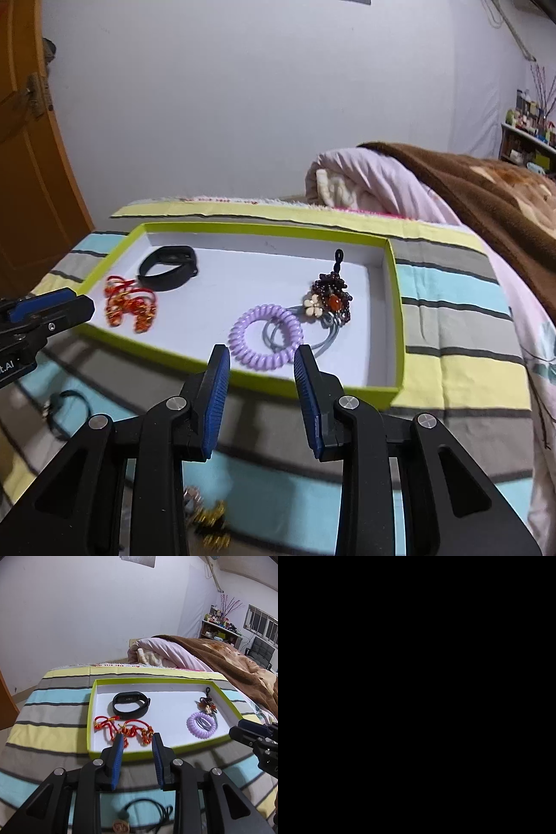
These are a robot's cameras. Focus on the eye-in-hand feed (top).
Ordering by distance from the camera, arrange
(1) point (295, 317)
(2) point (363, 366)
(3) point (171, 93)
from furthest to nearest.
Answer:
1. (3) point (171, 93)
2. (1) point (295, 317)
3. (2) point (363, 366)

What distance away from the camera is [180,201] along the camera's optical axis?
0.394 m

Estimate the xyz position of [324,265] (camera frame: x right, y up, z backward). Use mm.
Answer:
(45, 12, -256)

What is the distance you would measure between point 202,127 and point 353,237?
1072mm

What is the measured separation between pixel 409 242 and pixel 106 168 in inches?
50.94

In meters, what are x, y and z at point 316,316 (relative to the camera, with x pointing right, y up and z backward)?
(0.030, -0.031, -0.206)

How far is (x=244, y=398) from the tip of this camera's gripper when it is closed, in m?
0.052

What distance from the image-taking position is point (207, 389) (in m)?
0.083

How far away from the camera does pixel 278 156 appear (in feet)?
3.864

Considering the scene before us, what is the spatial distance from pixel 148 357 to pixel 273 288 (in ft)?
0.401

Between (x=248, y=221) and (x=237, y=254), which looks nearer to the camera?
(x=237, y=254)

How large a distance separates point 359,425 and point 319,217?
28.4 centimetres

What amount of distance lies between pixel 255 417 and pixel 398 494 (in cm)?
10.6

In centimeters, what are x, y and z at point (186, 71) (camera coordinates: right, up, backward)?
(-36.7, 88.3, -81.4)

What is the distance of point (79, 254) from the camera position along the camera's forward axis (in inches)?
12.23

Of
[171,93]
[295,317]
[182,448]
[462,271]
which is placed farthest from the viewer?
[171,93]

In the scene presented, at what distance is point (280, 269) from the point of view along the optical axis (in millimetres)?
255

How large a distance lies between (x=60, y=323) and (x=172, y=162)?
45.83 inches

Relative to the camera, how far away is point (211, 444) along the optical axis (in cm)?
7.0

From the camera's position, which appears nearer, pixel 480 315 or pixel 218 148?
pixel 480 315

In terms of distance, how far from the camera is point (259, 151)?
1140 millimetres

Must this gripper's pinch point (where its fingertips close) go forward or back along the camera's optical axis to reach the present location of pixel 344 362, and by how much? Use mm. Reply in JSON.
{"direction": "forward", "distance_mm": 48}

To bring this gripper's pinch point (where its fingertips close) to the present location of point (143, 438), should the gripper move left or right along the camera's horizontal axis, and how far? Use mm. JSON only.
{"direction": "left", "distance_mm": 29}

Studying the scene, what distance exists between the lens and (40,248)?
0.822 meters

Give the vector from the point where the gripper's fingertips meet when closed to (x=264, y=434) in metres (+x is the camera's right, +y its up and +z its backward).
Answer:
(0.001, -0.055, -0.014)

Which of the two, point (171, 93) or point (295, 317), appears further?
point (171, 93)

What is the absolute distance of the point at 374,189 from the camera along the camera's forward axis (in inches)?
18.98
